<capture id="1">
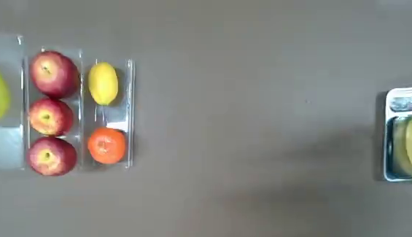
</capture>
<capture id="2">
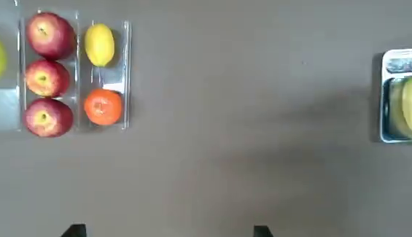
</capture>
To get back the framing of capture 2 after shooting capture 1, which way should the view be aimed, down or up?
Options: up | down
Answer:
down
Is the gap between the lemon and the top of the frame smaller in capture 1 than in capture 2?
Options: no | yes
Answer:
no
